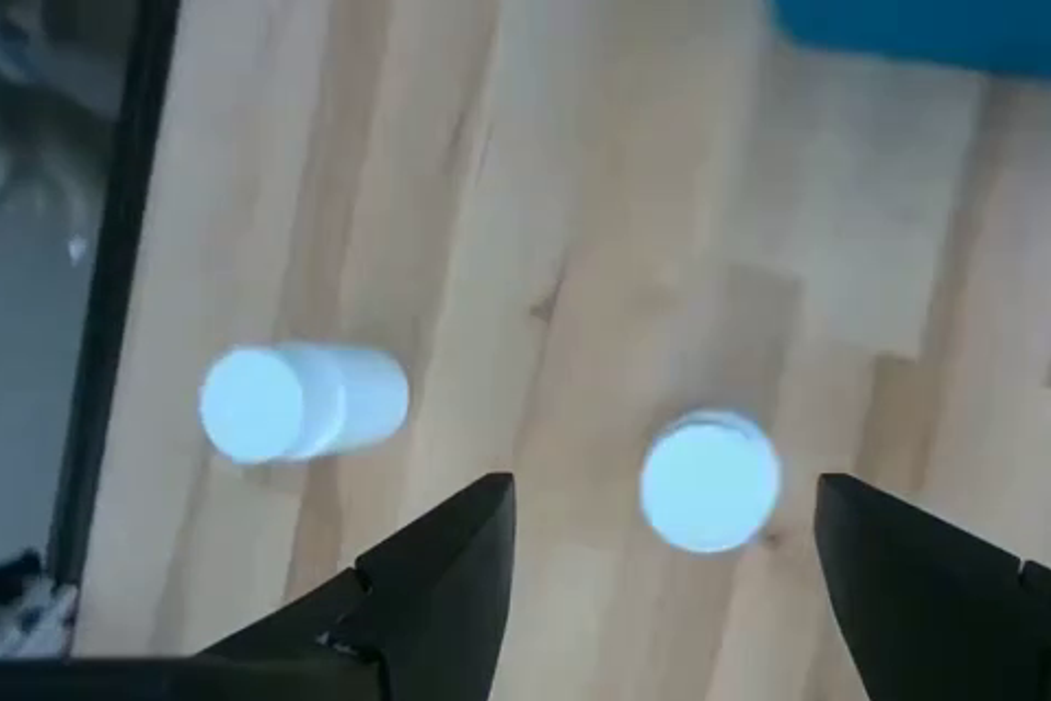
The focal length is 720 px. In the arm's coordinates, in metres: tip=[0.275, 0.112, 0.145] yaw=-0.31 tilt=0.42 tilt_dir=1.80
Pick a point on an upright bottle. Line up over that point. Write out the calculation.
Upright bottle: at (708, 483)
Spot straight below the gripper: (725, 457)
Offset right in the picture ≈ -0.004 m
Offset up in the picture ≈ -0.008 m
Picture right, in the arm's axes = (cos(yaw), sin(yaw)) = (cos(-0.31), sin(-0.31)) = (0.952, -0.305)
Picture up, in the arm's axes = (-sin(yaw), cos(yaw)) = (0.305, 0.952)
Move = offset right · picture right + offset up · picture up = -0.004 · (0.952, -0.305) + (-0.008) · (0.305, 0.952) = (-0.006, -0.006) m
Target = tip + move = (0.275, 0.112) + (-0.006, -0.006) = (0.269, 0.106) m
Distance to move = √((-0.006)² + (-0.006)²) = 0.008 m
Already lined up (within 0.02 m)? 0.008 < 0.02, so yes
